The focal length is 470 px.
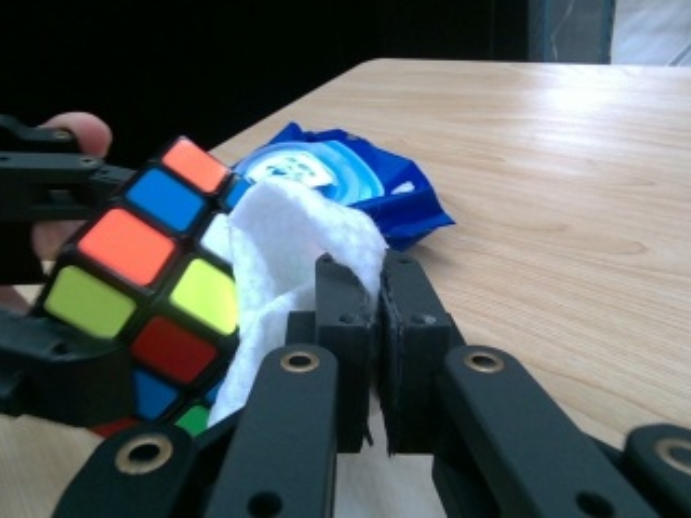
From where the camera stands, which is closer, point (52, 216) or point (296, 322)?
point (296, 322)

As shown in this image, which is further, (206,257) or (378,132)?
(378,132)

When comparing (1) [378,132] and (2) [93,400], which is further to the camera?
(1) [378,132]

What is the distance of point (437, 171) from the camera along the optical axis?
369 millimetres

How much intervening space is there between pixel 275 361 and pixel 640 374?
0.192 m

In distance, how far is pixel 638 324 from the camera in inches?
8.71

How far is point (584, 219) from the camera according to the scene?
0.287m

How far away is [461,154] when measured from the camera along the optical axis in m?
0.380

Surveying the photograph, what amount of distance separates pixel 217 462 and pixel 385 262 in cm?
5.2

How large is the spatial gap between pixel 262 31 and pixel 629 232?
110.7 cm

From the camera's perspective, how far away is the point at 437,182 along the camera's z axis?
356mm

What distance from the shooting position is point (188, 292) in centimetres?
9.3

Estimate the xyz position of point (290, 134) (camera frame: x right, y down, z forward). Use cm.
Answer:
(-4.6, -10.4, 39.0)

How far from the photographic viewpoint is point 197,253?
101 millimetres

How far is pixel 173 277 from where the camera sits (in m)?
0.093

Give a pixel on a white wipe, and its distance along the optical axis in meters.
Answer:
[286,260], 0.093 meters

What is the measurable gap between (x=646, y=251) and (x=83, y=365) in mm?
270

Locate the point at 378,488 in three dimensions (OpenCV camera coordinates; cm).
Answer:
(1.3, 9.3, 19.0)
